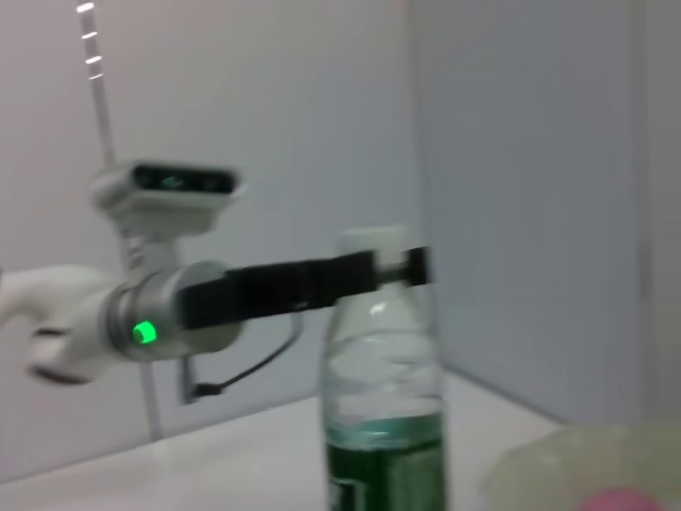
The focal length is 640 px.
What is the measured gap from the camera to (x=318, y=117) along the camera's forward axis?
0.841 m

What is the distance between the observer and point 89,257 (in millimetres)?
746

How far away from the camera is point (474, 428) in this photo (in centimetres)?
71.3

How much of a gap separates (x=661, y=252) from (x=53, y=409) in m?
0.656

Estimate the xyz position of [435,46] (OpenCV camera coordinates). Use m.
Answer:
(0.110, -0.264, 0.810)

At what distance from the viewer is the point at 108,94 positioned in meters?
0.735

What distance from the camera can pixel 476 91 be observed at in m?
0.742

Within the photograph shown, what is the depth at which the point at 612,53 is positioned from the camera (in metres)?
0.547

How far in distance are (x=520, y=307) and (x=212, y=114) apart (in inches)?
16.94

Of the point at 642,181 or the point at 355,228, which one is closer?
the point at 642,181

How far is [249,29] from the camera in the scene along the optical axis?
2.595 feet

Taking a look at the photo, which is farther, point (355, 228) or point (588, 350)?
point (355, 228)

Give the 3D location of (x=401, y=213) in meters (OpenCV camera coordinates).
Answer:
(0.076, -0.062, 0.905)

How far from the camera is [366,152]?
0.874 meters

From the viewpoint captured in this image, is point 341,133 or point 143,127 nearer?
point 143,127

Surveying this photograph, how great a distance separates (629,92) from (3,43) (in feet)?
2.030

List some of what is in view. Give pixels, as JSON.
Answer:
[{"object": "bottle", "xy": [385, 384]}]

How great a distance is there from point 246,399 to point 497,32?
53.7cm
